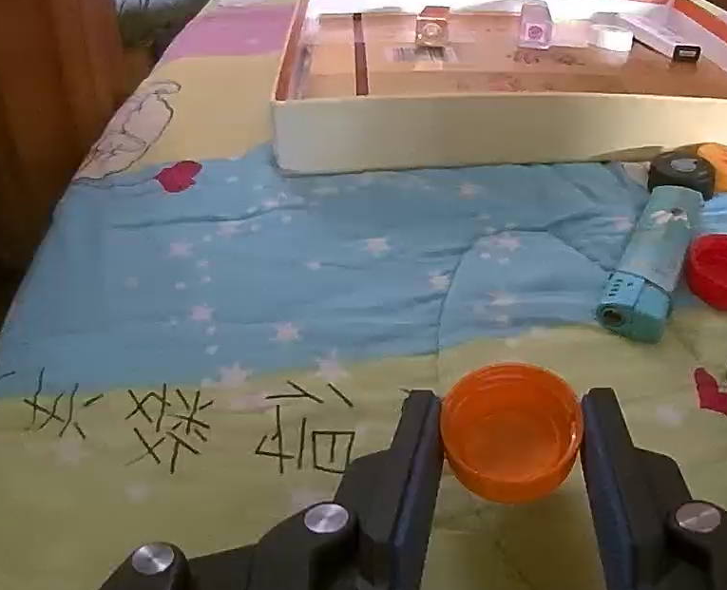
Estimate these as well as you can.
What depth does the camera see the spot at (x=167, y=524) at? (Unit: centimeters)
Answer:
Approximately 12.9 centimeters.
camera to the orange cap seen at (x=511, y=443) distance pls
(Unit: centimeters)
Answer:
Approximately 11.7 centimeters.
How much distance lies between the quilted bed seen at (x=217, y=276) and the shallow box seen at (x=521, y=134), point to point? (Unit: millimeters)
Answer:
Approximately 135 millimeters.
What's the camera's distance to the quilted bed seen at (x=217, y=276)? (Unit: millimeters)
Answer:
Approximately 193 millimeters.
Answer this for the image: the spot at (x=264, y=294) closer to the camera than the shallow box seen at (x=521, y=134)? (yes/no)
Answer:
Yes.
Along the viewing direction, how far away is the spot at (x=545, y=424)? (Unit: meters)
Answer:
Approximately 0.117 meters.
